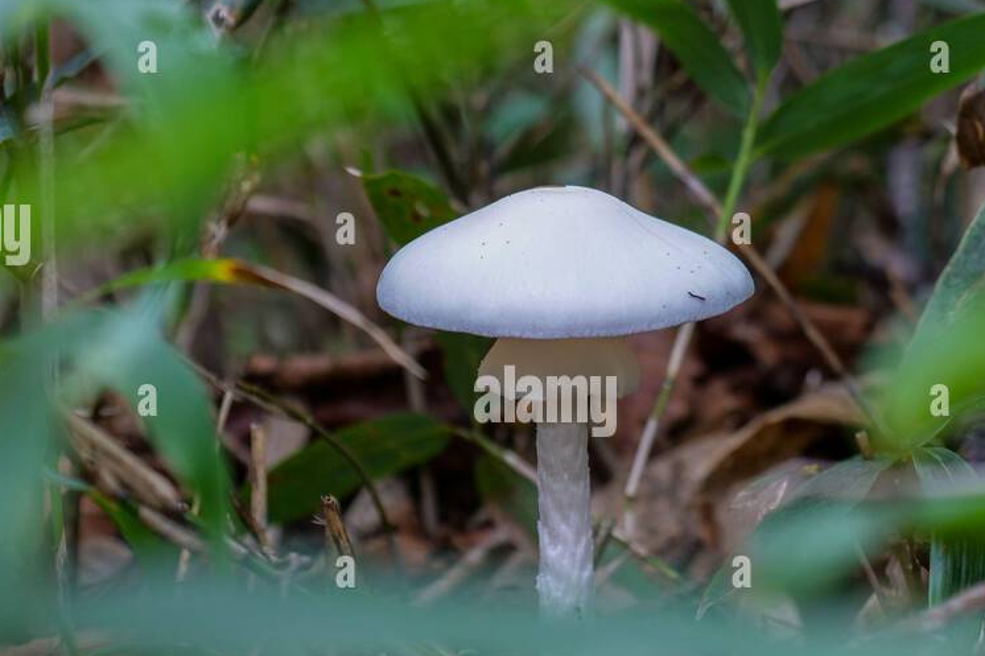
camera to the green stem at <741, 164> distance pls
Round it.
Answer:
The camera is 48 centimetres from the green stem at <741, 164>.
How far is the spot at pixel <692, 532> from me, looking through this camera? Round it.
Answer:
55 centimetres.
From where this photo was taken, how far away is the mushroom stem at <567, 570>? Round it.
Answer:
43 centimetres, roughly.
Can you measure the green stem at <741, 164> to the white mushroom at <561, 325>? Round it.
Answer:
Looks like 13 centimetres.
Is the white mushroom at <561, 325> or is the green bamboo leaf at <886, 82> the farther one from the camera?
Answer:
The green bamboo leaf, it's more distant.
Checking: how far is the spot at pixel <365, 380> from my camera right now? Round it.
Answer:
The spot at pixel <365, 380> sits about 63 centimetres away.
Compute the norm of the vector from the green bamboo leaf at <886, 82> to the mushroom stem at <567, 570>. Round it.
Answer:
They're about 15 centimetres apart.
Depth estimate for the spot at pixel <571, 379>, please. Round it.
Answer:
41 centimetres, roughly.
